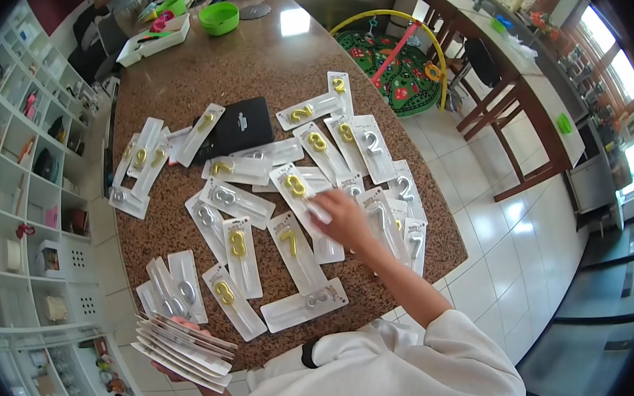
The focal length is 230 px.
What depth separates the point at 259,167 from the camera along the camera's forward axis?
0.465 m

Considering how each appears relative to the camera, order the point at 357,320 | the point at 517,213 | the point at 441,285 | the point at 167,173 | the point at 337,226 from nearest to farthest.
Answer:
the point at 337,226 < the point at 357,320 < the point at 167,173 < the point at 441,285 < the point at 517,213

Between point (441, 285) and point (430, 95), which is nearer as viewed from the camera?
point (441, 285)

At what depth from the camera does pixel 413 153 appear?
1.693ft

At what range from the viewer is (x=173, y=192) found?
1.499 ft

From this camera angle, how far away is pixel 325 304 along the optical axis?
40.9 cm

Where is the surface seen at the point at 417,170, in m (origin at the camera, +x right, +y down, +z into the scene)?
(0.238, -0.065, 0.504)

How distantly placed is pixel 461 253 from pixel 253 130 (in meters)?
0.559

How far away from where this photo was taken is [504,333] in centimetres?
109.6

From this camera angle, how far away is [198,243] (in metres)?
0.431

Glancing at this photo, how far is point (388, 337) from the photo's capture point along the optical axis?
389 mm

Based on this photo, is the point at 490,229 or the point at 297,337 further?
the point at 490,229

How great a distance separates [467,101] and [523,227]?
1.217m

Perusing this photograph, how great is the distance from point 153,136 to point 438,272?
0.769m

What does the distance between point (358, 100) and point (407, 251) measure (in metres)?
0.385

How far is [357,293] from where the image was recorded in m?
0.422

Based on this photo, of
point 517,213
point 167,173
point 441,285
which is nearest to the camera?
point 167,173

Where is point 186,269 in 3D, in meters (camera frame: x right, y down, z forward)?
(-0.271, 0.149, 0.411)

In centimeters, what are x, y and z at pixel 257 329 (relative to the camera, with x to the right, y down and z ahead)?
(-11.5, 25.5, 38.5)

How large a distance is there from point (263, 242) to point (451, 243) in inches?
16.49

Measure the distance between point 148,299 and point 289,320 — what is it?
32.8 centimetres

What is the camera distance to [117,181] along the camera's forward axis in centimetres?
45.0

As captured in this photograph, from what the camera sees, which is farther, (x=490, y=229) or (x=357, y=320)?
(x=490, y=229)
